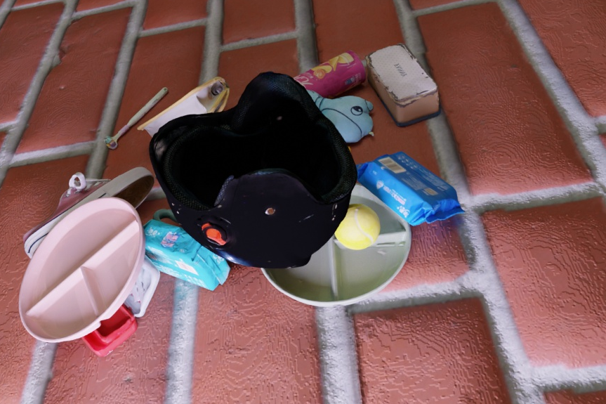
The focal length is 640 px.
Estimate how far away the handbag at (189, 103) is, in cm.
121.7
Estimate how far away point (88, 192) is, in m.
1.045
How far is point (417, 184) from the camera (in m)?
0.938
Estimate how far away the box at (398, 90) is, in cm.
117.0
